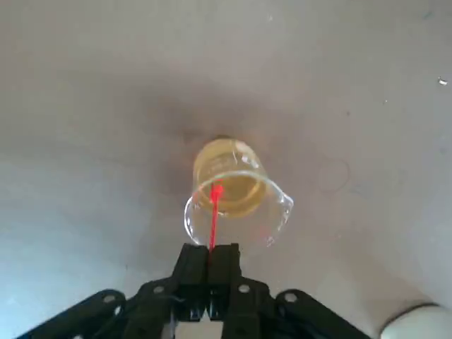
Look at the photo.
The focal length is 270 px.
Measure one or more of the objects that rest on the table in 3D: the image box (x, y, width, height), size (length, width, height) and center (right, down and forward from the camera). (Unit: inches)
- clear glass beaker: [184, 138, 109, 117]; [3.0, 2.9, 3.7]; [0.2, 0.7, 9.7] in

